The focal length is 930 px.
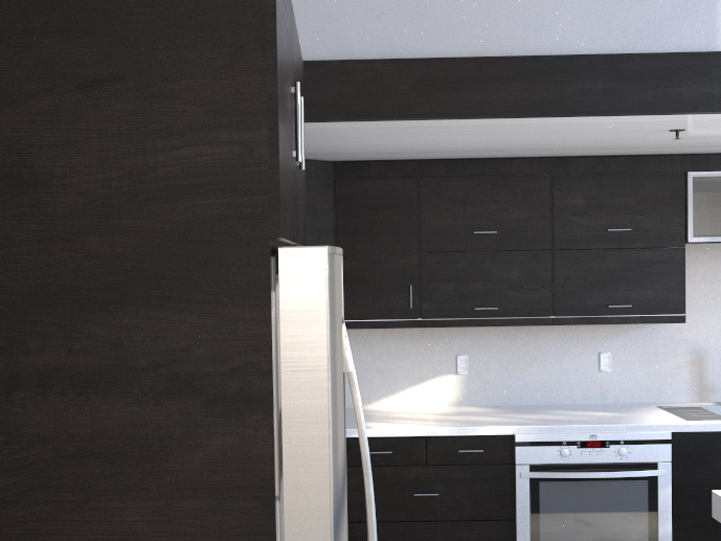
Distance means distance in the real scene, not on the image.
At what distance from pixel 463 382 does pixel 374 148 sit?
162cm

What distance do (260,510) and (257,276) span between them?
0.28 metres

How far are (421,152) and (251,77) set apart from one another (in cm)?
366

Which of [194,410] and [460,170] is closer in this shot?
[194,410]

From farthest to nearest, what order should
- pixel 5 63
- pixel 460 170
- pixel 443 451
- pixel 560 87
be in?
1. pixel 460 170
2. pixel 443 451
3. pixel 560 87
4. pixel 5 63

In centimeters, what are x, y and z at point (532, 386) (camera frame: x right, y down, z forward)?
(99, 67, 540)

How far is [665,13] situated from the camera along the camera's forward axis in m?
3.06

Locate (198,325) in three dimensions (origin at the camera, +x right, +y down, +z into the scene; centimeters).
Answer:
(-20, 7, 112)

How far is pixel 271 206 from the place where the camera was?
3.66 feet

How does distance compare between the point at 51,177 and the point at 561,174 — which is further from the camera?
the point at 561,174

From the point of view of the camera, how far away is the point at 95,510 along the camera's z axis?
112 cm

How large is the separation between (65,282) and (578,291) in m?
4.24

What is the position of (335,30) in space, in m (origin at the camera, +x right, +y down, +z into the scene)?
(-0.08, -0.78, 3.03)

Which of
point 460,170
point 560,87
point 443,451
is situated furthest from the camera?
point 460,170

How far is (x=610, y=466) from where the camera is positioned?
4715 mm

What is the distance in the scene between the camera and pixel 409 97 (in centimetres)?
302

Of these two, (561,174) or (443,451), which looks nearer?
(443,451)

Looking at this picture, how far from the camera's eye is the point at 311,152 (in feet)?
15.1

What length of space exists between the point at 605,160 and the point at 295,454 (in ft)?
13.9

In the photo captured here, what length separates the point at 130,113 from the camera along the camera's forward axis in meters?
1.11

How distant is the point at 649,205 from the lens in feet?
16.6

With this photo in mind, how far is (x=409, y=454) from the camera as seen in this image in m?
4.72

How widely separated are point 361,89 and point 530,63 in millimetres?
548
